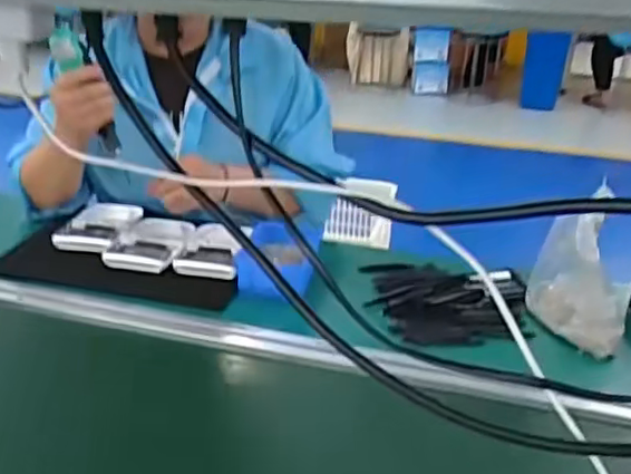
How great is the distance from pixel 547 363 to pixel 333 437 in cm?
28.8

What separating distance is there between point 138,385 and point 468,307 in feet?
1.364

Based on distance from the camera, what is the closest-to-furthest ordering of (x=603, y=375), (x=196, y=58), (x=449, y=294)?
1. (x=603, y=375)
2. (x=449, y=294)
3. (x=196, y=58)

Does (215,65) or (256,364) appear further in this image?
(215,65)

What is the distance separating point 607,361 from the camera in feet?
2.705

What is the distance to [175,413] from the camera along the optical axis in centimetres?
79.2

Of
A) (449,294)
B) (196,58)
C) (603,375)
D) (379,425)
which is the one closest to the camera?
(379,425)

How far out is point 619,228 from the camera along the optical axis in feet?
3.068

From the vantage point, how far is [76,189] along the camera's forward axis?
110.0 cm

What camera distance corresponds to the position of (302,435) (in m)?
0.761

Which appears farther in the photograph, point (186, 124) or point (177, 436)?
point (186, 124)

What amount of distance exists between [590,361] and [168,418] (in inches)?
19.49

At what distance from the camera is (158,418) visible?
0.788m

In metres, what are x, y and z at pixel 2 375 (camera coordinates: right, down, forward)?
(-0.341, 0.151, 0.746)

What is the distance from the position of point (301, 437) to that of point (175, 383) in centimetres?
16.0

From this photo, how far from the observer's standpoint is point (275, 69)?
3.522ft

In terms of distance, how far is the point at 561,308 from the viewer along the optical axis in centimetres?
87.0

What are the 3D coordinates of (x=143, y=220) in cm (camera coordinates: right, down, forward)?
(-26.8, -2.6, 108.3)

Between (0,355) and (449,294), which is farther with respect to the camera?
(449,294)

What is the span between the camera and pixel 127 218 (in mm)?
1076

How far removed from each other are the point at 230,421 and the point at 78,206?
1.683ft

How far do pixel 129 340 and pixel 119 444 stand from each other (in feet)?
0.383

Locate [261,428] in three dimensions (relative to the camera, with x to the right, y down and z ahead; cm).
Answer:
(-6.0, 21.4, 77.5)
